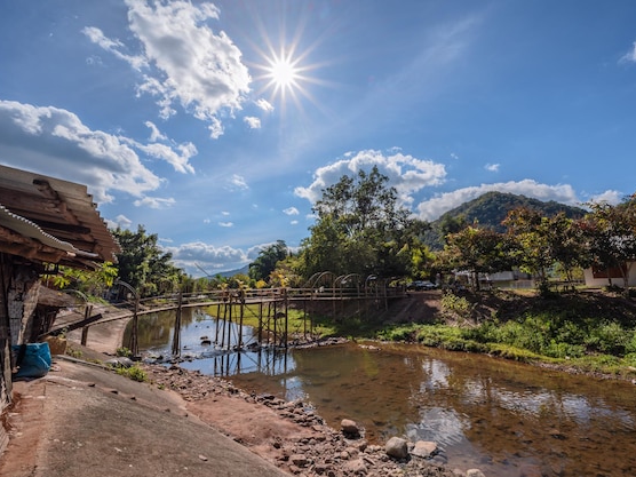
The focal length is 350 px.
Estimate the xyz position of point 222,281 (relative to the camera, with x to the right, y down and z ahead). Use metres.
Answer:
(-15.16, 6.98, 56.93)

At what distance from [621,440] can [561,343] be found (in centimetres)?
1004

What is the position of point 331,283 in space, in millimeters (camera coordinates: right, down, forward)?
(1383, 4516, 35408)

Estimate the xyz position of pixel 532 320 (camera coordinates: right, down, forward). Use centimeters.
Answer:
(1316, 506, 2099)

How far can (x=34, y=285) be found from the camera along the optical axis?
907 cm

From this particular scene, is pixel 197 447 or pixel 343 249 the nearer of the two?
pixel 197 447

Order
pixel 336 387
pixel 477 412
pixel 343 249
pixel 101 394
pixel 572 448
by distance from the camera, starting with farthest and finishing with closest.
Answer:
pixel 343 249, pixel 336 387, pixel 477 412, pixel 572 448, pixel 101 394

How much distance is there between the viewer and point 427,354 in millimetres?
21299

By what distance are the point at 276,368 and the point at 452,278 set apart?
95.8ft

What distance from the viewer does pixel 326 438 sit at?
953 centimetres

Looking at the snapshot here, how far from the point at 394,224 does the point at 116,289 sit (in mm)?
36919

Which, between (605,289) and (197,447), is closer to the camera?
(197,447)

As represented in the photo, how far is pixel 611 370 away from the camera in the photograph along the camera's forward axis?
15048 mm

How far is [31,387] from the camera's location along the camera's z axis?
6789 mm

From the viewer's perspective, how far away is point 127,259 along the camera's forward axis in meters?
44.0

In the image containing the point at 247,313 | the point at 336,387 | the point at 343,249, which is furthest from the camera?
the point at 247,313

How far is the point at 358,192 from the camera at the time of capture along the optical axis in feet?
141

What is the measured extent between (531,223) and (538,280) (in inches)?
330

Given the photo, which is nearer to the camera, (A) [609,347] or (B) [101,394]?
(B) [101,394]

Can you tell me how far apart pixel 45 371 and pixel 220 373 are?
11514 millimetres

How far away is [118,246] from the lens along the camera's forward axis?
842cm

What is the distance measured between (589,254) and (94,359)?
26447 mm

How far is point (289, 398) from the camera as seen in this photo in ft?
45.9
